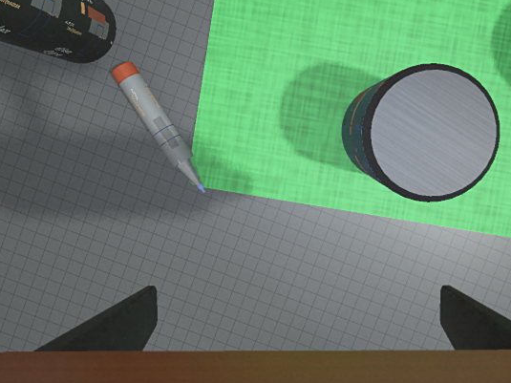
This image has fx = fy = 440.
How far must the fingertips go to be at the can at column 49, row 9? It measures 0.209 metres.
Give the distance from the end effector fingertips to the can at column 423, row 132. About 0.117 metres from the can at column 423, row 132.
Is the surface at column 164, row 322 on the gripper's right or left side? Hmm, left.
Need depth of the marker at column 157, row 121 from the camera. The marker at column 157, row 121 sits about 0.318 metres away.
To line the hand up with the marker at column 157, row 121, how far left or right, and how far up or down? That's 0.103 metres left and 0.063 metres up.
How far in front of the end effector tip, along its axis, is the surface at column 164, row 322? The surface at column 164, row 322 is 0.183 metres ahead.
